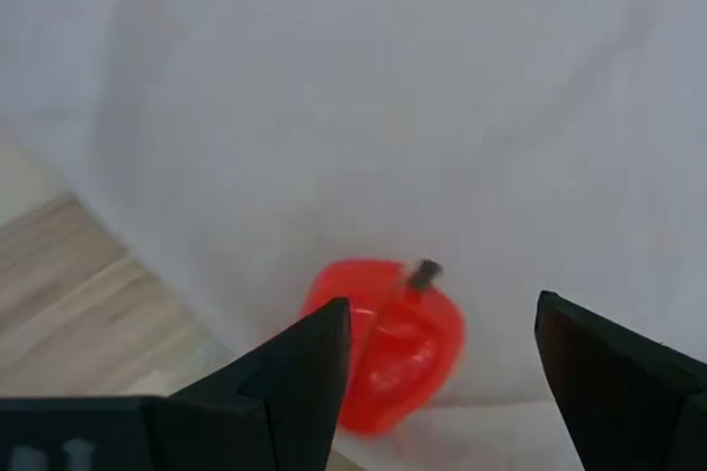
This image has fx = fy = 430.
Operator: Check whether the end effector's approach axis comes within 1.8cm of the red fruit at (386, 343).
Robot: No.
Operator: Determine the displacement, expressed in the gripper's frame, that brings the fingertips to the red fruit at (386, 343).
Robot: Left: 1.6cm, then down: 2.7cm, then forward: 2.6cm.
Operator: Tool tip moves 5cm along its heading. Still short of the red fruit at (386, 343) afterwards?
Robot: No.
